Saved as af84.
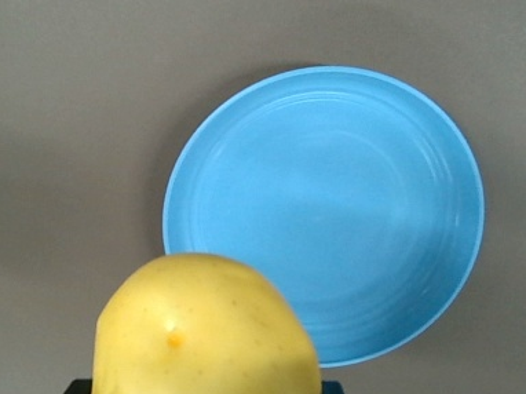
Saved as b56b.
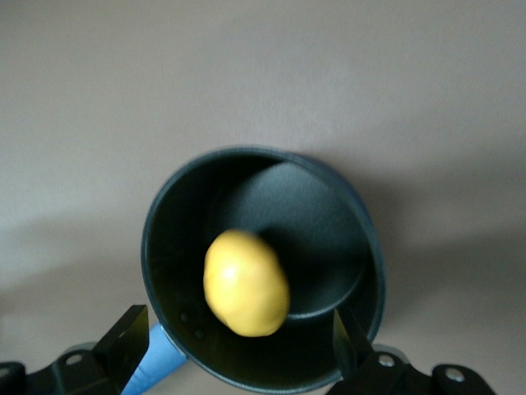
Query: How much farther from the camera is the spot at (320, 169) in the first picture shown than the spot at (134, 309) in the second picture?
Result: 7.8 in
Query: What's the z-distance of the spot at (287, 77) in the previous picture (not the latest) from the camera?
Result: 12.1 in
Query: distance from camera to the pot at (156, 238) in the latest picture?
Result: 10.0 in
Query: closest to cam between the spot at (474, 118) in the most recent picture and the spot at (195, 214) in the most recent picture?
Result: the spot at (474, 118) in the most recent picture
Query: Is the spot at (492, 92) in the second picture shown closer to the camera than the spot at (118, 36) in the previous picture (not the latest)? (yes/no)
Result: yes
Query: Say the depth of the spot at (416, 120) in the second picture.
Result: 9.4 in
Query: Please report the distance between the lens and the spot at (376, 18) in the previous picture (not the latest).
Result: 12.6 in
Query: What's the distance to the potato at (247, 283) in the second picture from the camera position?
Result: 9.3 in
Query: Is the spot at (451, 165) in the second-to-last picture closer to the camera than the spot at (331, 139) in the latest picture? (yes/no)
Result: no
